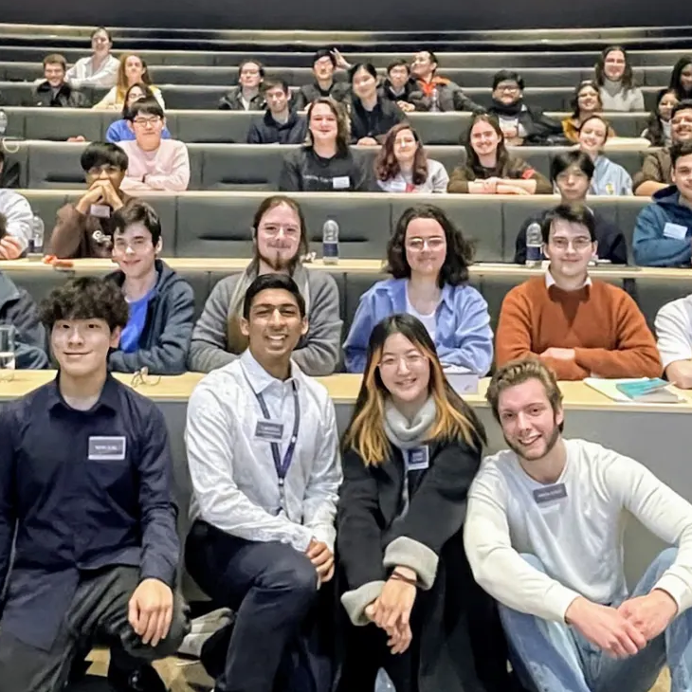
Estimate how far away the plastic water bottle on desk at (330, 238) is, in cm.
330.1
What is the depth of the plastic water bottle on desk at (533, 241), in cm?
311.1
